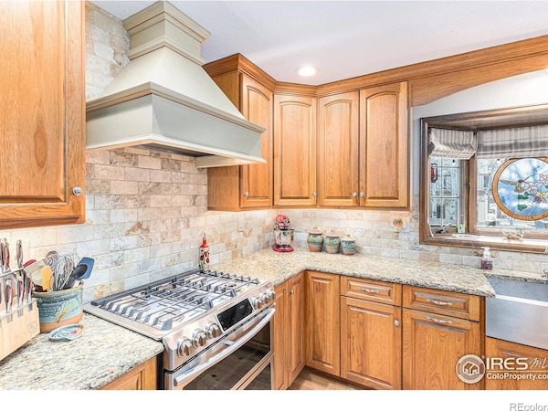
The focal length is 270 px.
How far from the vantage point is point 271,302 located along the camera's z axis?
1677 millimetres

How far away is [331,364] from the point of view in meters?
2.11

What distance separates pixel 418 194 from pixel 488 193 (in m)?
0.54

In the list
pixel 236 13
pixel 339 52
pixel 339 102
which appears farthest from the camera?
pixel 339 102

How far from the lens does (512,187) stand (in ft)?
6.96

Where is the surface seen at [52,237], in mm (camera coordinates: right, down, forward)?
(-1027, 146, 1257)

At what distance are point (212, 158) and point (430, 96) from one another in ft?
5.73

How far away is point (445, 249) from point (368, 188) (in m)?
0.79

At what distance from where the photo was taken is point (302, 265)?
7.13 ft

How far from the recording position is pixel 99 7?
1.43 m

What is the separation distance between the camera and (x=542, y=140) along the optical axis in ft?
6.46

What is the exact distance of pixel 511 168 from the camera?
213cm

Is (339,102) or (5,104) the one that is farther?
(339,102)

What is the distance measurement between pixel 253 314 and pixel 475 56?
90.5 inches

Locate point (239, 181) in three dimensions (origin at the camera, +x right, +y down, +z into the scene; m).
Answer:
(-0.25, -0.18, 1.98)

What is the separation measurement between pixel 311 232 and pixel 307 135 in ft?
3.15

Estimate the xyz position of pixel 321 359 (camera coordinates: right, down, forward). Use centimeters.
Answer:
(38, 123, 215)

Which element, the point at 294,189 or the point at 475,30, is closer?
the point at 475,30

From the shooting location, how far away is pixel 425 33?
1674 millimetres

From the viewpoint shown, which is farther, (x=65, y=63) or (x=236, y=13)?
(x=236, y=13)

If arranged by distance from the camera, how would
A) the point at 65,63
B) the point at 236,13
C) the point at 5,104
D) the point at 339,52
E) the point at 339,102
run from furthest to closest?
the point at 339,102, the point at 339,52, the point at 236,13, the point at 65,63, the point at 5,104

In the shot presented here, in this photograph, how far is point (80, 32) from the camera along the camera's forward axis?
3.37 ft

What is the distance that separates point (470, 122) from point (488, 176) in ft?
1.54
